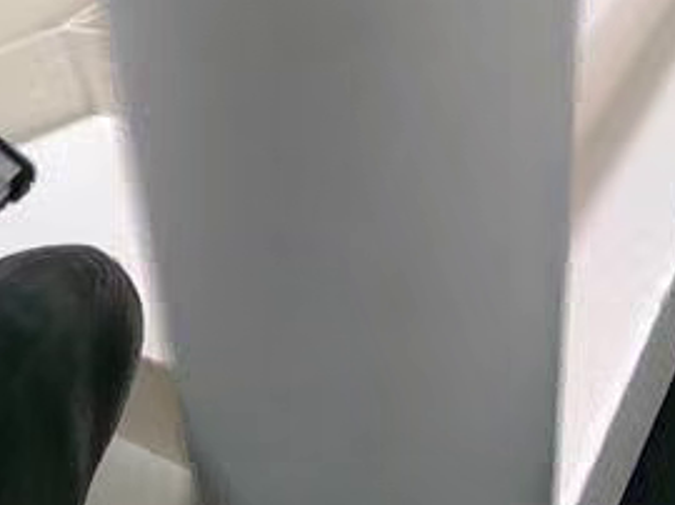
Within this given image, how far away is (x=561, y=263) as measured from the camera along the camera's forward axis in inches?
3.36

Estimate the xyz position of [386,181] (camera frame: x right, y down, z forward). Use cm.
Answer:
(0.3, -0.5, 7.0)

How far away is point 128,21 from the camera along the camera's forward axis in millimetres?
67

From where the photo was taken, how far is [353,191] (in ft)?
0.226

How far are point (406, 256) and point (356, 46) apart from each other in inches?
0.66

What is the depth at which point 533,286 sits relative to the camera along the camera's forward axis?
0.269 feet

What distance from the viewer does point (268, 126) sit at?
0.214 feet

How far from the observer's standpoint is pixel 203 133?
6.7 cm

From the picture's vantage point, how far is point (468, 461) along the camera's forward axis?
0.085 m

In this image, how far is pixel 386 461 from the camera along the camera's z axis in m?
0.081

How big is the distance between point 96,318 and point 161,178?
0.069 feet

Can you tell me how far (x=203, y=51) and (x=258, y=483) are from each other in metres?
0.036

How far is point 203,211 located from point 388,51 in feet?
0.056

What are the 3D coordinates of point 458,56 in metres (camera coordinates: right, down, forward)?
(0.008, -0.013, 0.068)

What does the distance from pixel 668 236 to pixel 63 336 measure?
0.178m

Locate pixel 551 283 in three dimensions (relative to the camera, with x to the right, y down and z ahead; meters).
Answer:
(0.018, 0.003, 0.085)

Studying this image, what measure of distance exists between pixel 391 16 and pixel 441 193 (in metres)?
0.014

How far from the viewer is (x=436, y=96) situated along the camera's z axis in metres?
0.068
